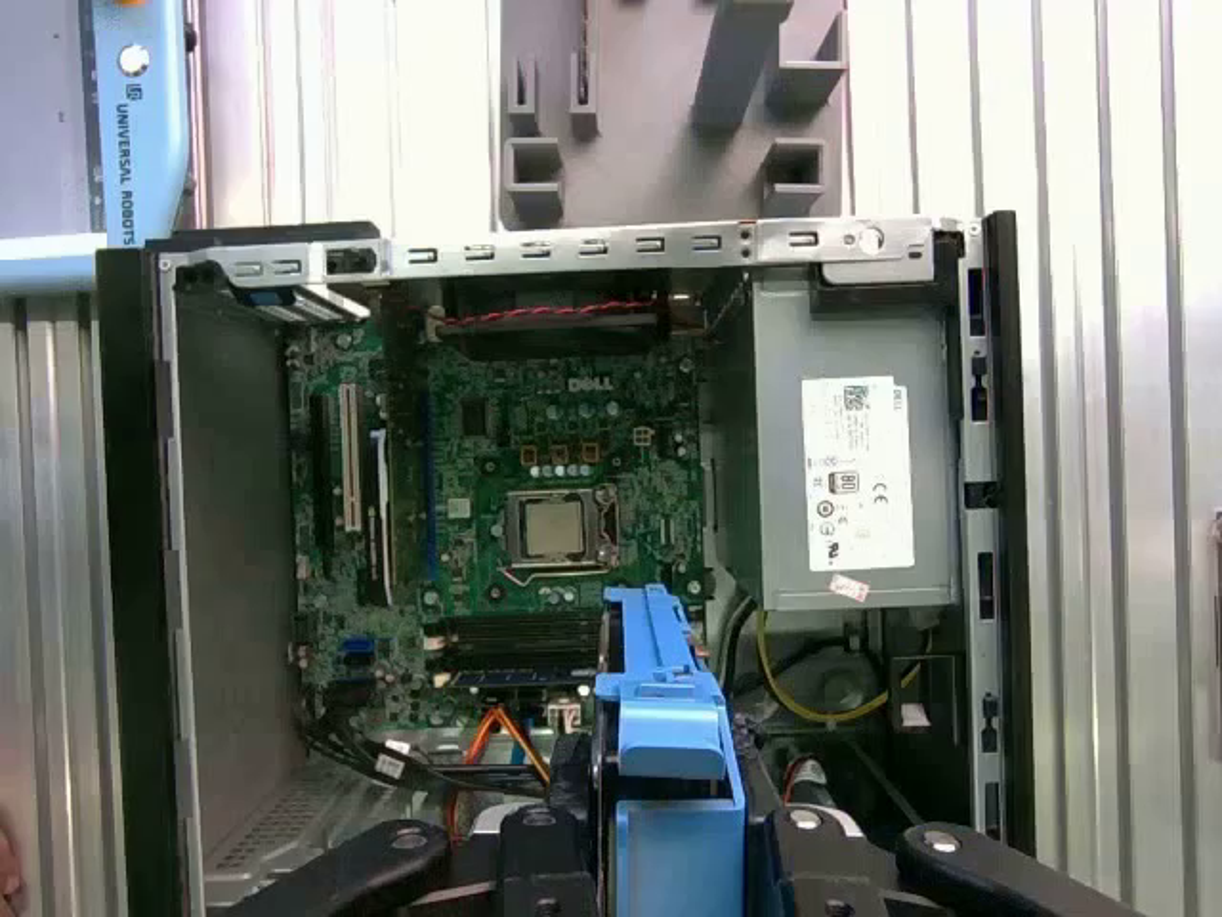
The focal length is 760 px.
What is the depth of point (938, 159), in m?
0.460
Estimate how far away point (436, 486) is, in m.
0.449
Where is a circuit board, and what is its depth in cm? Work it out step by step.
Pixel: (468, 491)
Endpoints: (296, 526), (701, 513)
Apparent span = √((701 − 296)² + (526 − 513)²) = 405 px
True span ≈ 24.1 cm
Distance = focal length × true span ÷ apparent span = 760 × 24.1 ÷ 405 = 45.2 cm
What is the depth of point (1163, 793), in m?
0.462
